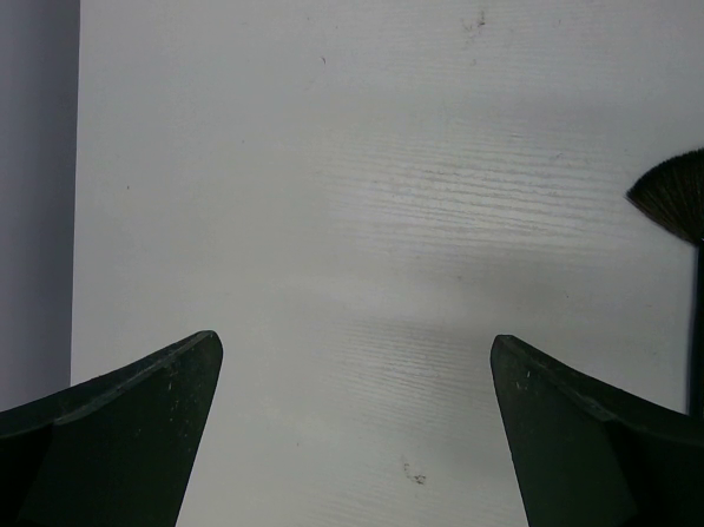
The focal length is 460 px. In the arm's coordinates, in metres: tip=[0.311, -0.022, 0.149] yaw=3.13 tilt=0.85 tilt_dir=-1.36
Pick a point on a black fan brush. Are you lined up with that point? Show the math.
Black fan brush: pixel (698, 193)
Spot straight below the gripper: (418, 306)
Gap right in the picture: about 0.142 m
Gap up in the picture: about 0.063 m
Picture right, in the arm's axes = (cos(yaw), sin(yaw)) = (cos(3.13), sin(3.13)) = (-1.000, 0.012)
Picture up, in the arm's axes = (-sin(yaw), cos(yaw)) = (-0.012, -1.000)
Move = gap right * picture right + gap up * picture up = 0.142 * (-1.000, 0.012) + 0.063 * (-0.012, -1.000) = (-0.143, -0.061) m
New position = tip + move = (0.311, -0.022) + (-0.143, -0.061) = (0.168, -0.083) m
Distance to move = sqrt((-0.143)^2 + (-0.061)^2) = 0.155 m
Lined up (within 0.02 m)? 0.155 >= 0.02, so no
